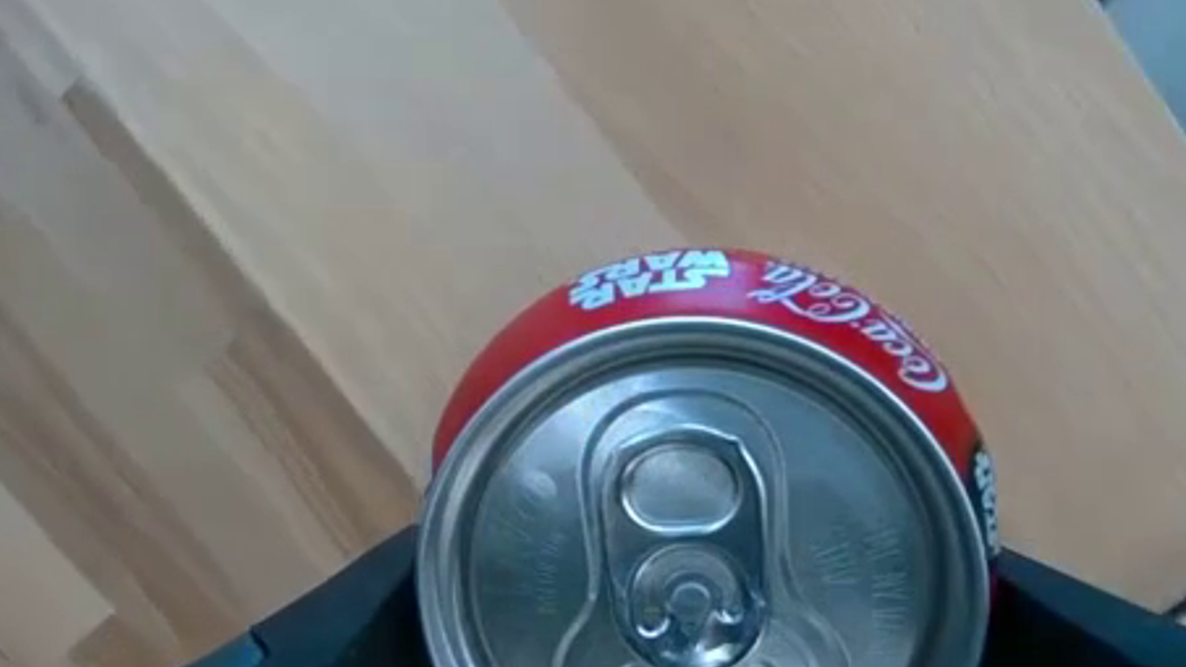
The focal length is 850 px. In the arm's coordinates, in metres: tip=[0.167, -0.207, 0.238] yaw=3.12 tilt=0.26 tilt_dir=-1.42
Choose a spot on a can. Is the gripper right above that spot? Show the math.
Can: pixel (710, 540)
Where the gripper would land: (719, 566)
Gap right in the image ≈ -0.002 m
Gap up in the image ≈ 0.010 m
Image right, in the arm's axes = (cos(yaw), sin(yaw)) = (cos(3.12), sin(3.12)) = (-1.000, 0.022)
Image up, in the arm's axes = (-sin(yaw), cos(yaw)) = (-0.022, -1.000)
Move = gap right · image right + gap up · image up = -0.002 · (-1.000, 0.022) + 0.010 · (-0.022, -1.000) = (0.002, -0.010) m
New position = tip + move = (0.167, -0.207) + (0.002, -0.010) = (0.169, -0.217) m
Length of the move = √(0.002² + (-0.010)²) = 0.010 m
Lined up (within 0.02 m)? 0.010 < 0.02, so yes
